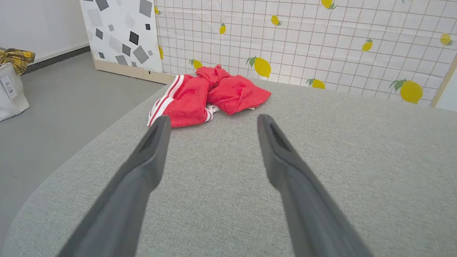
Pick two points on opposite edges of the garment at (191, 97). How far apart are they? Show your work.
Actual size ≈ 19.2 cm
Endpoints: (152, 108), (251, 81)
Size in the image = sqrt((251 - 152)^2 + (108 - 81)^2) = 103 px
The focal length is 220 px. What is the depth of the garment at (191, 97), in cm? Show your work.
Depth = focal length * actual size / size in the image = 220 * 19.2 / 103 = 41.0 cm
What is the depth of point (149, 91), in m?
1.269
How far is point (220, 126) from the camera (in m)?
0.367
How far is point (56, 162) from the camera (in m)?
0.823
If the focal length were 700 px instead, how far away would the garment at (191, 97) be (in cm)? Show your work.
Depth = focal length * actual size / size in the image = 700 * 19.2 / 103 = 130.5 cm
